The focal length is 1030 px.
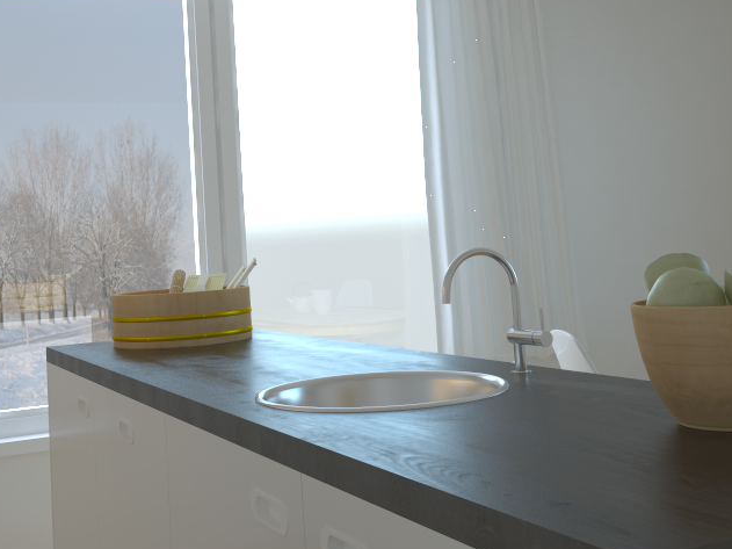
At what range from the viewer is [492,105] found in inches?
185

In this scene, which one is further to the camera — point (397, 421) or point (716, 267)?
point (716, 267)

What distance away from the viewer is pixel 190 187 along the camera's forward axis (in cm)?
424

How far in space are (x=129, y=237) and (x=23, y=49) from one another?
857 mm

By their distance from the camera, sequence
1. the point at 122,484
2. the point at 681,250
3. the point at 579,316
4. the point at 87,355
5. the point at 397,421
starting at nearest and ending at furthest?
1. the point at 397,421
2. the point at 122,484
3. the point at 87,355
4. the point at 579,316
5. the point at 681,250

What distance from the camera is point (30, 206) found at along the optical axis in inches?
155

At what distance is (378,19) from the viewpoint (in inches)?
183

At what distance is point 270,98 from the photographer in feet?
14.5

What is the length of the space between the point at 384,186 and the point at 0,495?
2.04m

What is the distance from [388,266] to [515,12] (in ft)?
4.47

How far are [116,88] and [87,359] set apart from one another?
192 centimetres

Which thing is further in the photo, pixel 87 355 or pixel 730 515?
pixel 87 355

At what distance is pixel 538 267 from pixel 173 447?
3227 millimetres

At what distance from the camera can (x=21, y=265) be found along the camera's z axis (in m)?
3.94

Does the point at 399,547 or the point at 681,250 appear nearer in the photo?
the point at 399,547

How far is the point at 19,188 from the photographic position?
3930 millimetres

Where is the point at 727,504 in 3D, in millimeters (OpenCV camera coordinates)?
(299, 188, 896)

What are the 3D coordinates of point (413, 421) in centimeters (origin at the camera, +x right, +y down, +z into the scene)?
(6, 19, 137)

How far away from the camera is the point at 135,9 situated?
13.6 feet

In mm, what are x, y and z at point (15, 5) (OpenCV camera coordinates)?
(-1385, -1057, 3910)

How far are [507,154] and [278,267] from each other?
120cm

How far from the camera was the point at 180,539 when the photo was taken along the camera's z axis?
70.3 inches

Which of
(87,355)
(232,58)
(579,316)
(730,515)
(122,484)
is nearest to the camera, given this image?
(730,515)
